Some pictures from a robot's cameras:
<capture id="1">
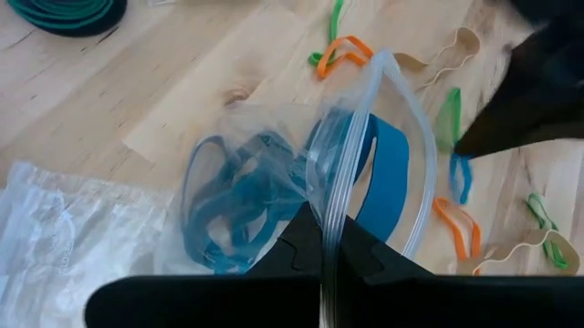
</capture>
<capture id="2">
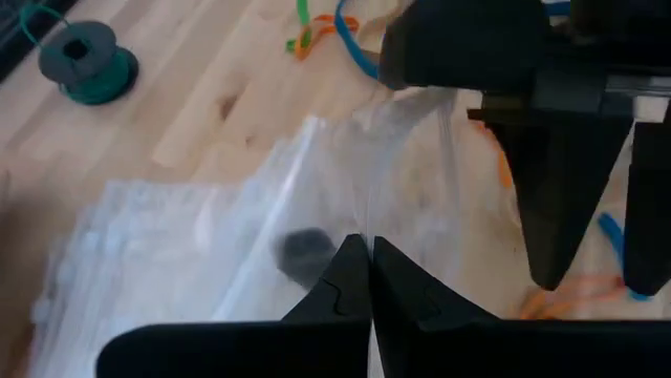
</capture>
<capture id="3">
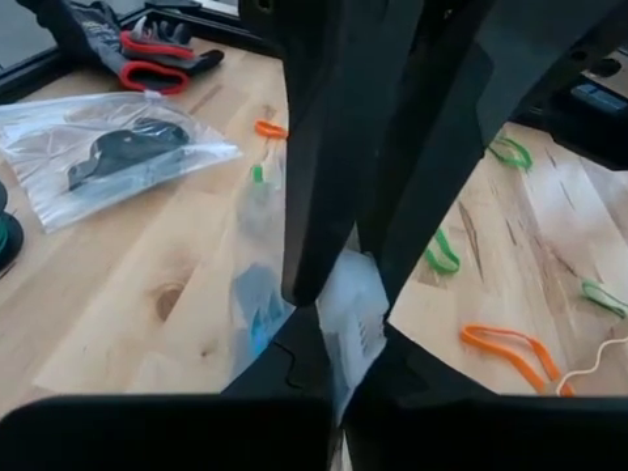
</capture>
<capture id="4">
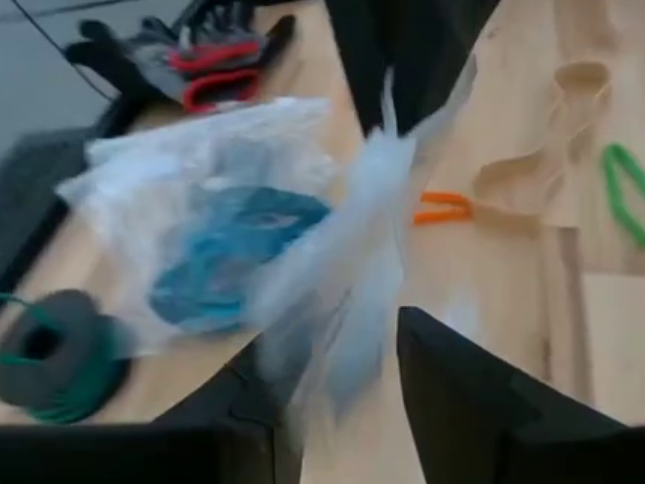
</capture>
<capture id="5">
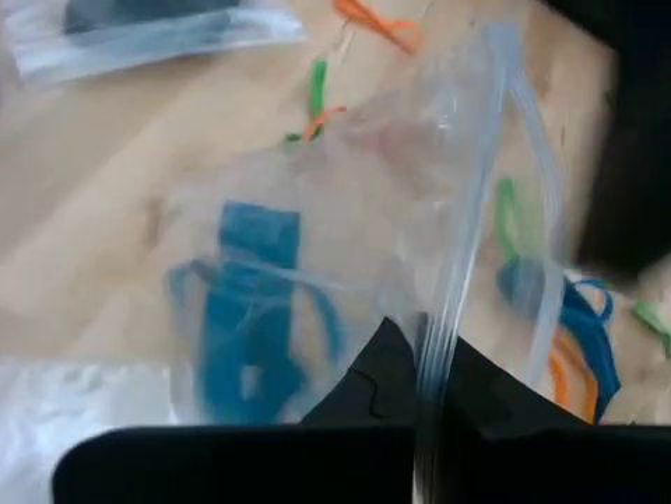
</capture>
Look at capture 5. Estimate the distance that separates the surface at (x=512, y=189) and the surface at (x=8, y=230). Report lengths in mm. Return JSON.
{"value_mm": 295}

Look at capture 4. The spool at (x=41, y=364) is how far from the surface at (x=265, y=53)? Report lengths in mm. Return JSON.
{"value_mm": 321}

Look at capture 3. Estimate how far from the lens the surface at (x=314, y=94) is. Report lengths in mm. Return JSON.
{"value_mm": 78}

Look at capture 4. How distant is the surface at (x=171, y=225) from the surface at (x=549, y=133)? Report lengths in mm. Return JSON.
{"value_mm": 254}

